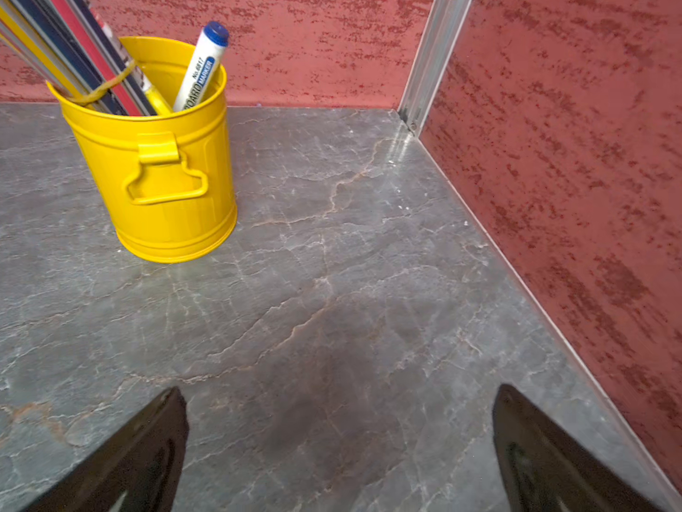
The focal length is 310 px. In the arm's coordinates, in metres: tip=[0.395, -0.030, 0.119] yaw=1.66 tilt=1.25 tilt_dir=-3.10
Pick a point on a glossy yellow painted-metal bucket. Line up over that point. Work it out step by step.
Glossy yellow painted-metal bucket: pixel (164, 167)
Going straight down, the gripper lands at: (308, 475)
Gap right in the image ≈ -0.099 m
Gap up in the image ≈ 0.117 m
Image right, in the arm's axes = (cos(yaw), sin(yaw)) = (cos(1.66), sin(1.66)) = (-0.089, 0.996)
Image up, in the arm's axes = (-sin(yaw), cos(yaw)) = (-0.996, -0.089)
Move = gap right * image right + gap up * image up = -0.099 * (-0.089, 0.996) + 0.117 * (-0.996, -0.089) = (-0.108, -0.109) m
New position = tip + move = (0.395, -0.030) + (-0.108, -0.109) = (0.287, -0.139) m
Length of the move = sqrt((-0.108)^2 + (-0.109)^2) = 0.153 m
Already lined up (within 0.02 m)? 0.153 >= 0.02, so no
